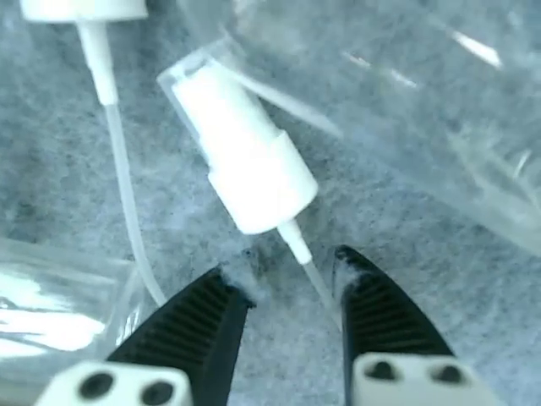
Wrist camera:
The surface at (x=199, y=83) lies at roughly 0.107 m from the camera.
Looking at the surface at (x=311, y=90) and the surface at (x=35, y=232), what sits nearer the lens is the surface at (x=311, y=90).
The depth of the surface at (x=300, y=326) is 0.145 m.
